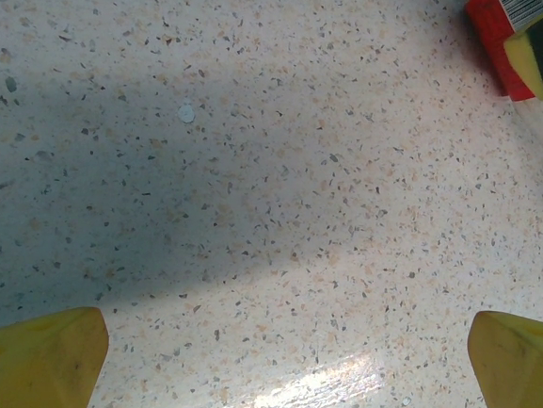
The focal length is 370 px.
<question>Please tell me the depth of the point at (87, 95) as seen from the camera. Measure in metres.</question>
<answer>0.144</answer>
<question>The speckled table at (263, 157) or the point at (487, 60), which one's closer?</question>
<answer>speckled table at (263, 157)</answer>
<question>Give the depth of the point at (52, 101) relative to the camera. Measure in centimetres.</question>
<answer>14.0</answer>
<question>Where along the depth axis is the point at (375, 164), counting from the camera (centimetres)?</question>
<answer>18.7</answer>
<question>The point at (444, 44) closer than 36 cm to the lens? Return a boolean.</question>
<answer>true</answer>
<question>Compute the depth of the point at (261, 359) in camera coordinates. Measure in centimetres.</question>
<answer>15.9</answer>
